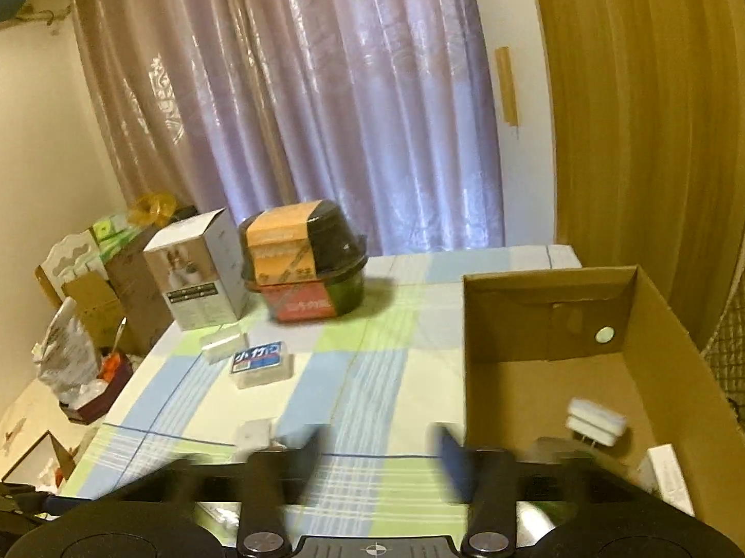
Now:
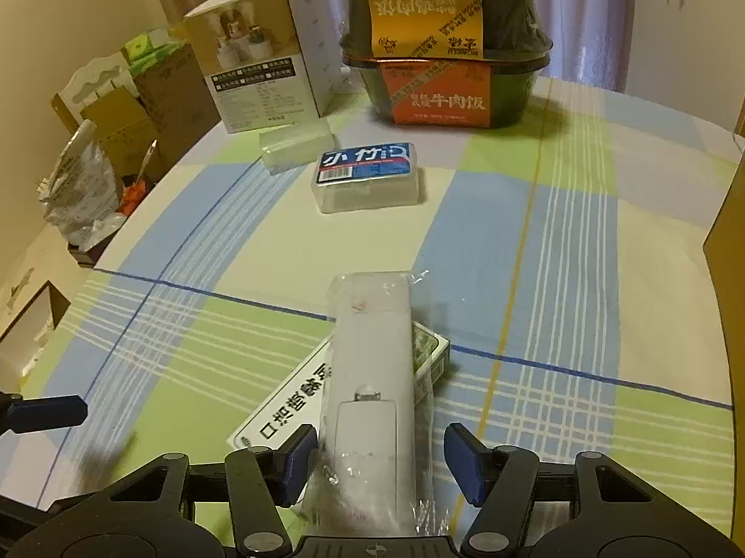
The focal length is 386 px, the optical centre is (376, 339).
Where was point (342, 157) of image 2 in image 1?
[245, 355]
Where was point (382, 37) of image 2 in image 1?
[260, 273]
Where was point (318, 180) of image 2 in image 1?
[232, 371]
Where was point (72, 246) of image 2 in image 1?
[62, 404]
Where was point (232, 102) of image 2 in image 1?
[181, 310]
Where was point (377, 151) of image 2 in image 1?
[263, 349]
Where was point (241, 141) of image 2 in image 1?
[189, 339]
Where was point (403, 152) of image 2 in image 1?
[277, 349]
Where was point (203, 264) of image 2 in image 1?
[175, 421]
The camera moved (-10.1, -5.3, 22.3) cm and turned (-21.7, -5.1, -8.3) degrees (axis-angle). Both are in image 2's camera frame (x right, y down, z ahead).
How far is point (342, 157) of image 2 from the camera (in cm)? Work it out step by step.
Match in image 1: (245, 355)
Lens distortion: too large to triangulate
Estimated depth: about 29.3 cm
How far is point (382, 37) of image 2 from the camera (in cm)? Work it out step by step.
Match in image 1: (260, 273)
Lens distortion: too large to triangulate
Estimated depth: about 26.4 cm
